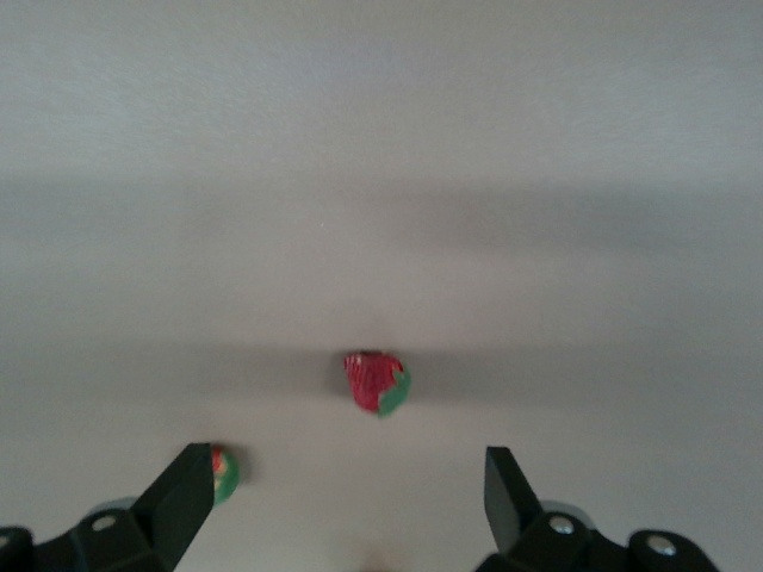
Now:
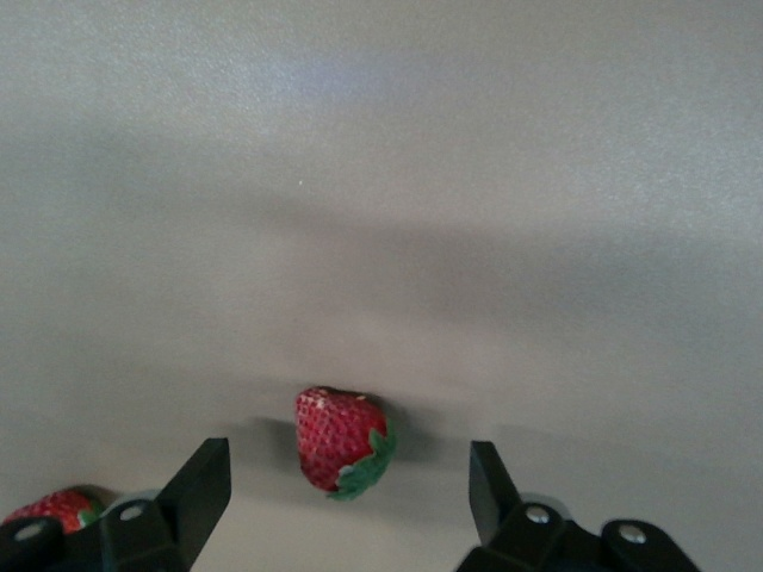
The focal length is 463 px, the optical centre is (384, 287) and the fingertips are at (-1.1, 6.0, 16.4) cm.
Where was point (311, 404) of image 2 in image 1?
[353, 362]
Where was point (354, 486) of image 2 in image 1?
[389, 407]
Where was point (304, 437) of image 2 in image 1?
[353, 382]
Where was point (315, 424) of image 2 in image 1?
[358, 373]
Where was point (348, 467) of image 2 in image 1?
[384, 395]
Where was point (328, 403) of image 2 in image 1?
[364, 360]
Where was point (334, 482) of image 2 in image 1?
[376, 406]
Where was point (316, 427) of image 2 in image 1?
[359, 375]
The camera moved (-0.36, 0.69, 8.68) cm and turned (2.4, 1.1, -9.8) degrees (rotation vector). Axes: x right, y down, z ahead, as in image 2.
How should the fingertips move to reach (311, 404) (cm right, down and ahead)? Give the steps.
Match in image 1: (353, 362)
Lens distortion: small
Corrected for the turn = (353, 362) rotated by (-2.4, -1.1, 9.8) degrees = (330, 375)
Parallax in y = 375 - 404 = -29 px
Pixels from centre = 375 - 287 = 88 px
Depth = (focal length × move down - pixels from centre × move ahead) / parallax = (463 × 0.69 - 88 × 8.68) / (-29) = (319.47 - 763.84) / (-29) = -444.37 / (-29) = 15.3 cm
Right of the camera = (x - centre x) × depth / focal length = (311 - 384) × 15.3 / 463 = -2.4 cm
Down from the camera = (y - centre y) × depth / focal length = (404 - 287) × 15.3 / 463 = 3.9 cm
From the fingertips = (right, down, depth) - fingertips = (-2.4, 3.9, 15.3) - (-1.1, 6.0, 16.4) = (-1.3, -2.1, -1.1) cm
Between the fingers? no
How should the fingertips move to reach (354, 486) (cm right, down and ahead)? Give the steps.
Match in image 1: (389, 407)
Lens distortion: small
Corrected for the turn = (389, 407) rotated by (-2.4, -1.1, 9.8) degrees = (358, 426)
Parallax in y = 426 - 486 = -60 px
Pixels from centre = 426 - 287 = 139 px
Depth = (focal length × move down - pixels from centre × move ahead) / parallax = (463 × 0.69 - 139 × 8.68) / (-60) = (319.47 - 1206.52) / (-60) = -887.05 / (-60) = 14.8 cm
Right of the camera = (x - centre x) × depth / focal length = (354 - 384) × 14.8 / 463 = -1.0 cm
Down from the camera = (y - centre y) × depth / focal length = (486 - 287) × 14.8 / 463 = 6.4 cm
From the fingertips = (right, down, depth) - fingertips = (-1.0, 6.4, 14.8) - (-1.1, 6.0, 16.4) = (0.1, 0.4, -1.6) cm
Between the fingers? yes
